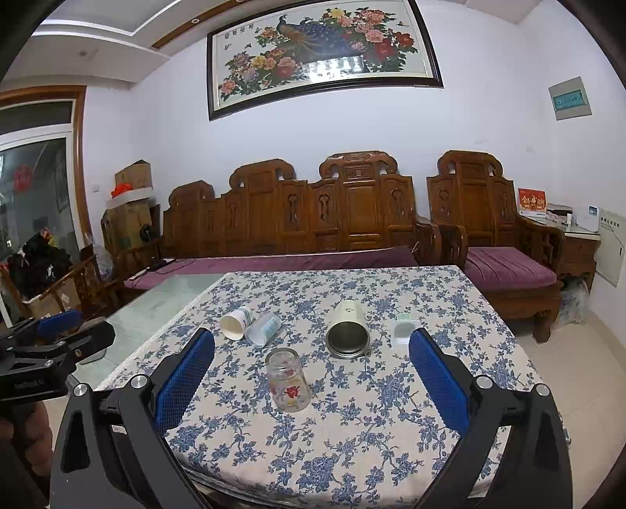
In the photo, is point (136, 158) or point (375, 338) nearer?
point (375, 338)

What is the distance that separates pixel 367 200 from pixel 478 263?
804mm

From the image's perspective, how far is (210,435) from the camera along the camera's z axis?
304 millimetres

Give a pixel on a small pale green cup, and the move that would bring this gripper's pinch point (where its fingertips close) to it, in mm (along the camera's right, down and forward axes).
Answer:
(404,327), offset (198, 101, 350)

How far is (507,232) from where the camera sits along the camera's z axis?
124.7cm

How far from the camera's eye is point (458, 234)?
0.91 metres

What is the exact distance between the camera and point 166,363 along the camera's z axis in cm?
7.6

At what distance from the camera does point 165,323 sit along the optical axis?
0.68 meters

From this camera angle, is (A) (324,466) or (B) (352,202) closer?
(A) (324,466)

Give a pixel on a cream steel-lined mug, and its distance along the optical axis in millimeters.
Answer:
[348,329], 500 millimeters

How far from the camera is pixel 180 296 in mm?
878

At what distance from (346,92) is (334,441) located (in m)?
1.81

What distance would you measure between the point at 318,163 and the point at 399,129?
61.5cm

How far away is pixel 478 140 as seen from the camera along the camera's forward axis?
122.1cm

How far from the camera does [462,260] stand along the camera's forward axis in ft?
2.98

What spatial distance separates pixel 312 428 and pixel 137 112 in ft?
10.01

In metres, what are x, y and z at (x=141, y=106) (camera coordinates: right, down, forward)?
(-1.846, -1.702, 1.681)

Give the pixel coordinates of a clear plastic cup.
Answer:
(265, 329)

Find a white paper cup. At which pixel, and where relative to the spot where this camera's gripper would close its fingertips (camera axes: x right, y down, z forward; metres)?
[235, 322], offset (-0.191, 0.108, 0.437)

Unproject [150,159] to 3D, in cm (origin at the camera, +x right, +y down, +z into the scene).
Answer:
(-161.8, -105.2, 185.7)

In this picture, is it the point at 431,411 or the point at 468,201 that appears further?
the point at 468,201
